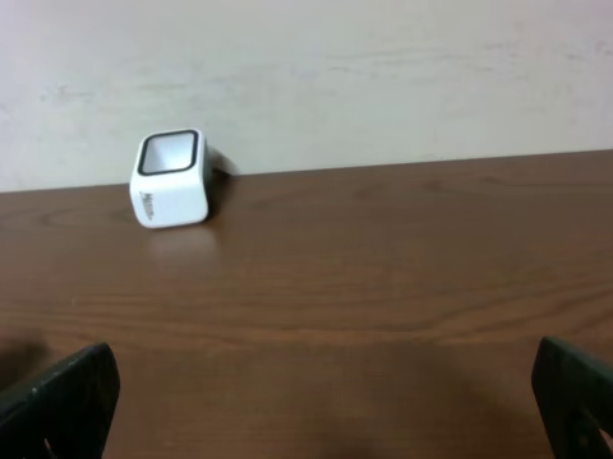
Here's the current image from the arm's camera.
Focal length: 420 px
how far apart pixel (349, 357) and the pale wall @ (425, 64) Just about 39.9cm.
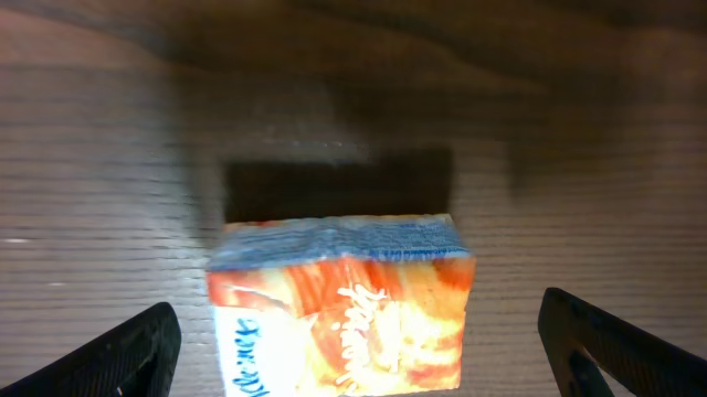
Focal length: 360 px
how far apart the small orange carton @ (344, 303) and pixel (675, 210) Just about 12.9cm.
